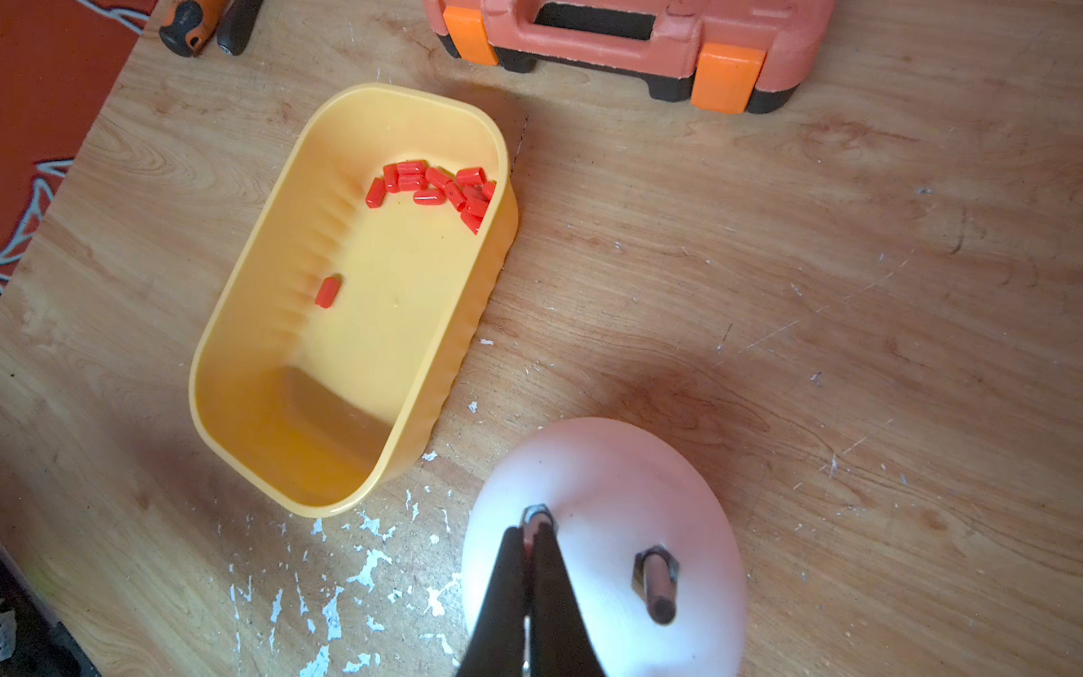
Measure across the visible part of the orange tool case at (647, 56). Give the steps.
Actual size: about 25.2 cm
Edge pixels: (454, 56), (815, 56)
Size in the image = 815 - 454 = 361 px
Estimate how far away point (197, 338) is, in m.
0.350
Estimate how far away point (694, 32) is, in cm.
21.5
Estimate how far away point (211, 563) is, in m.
0.299
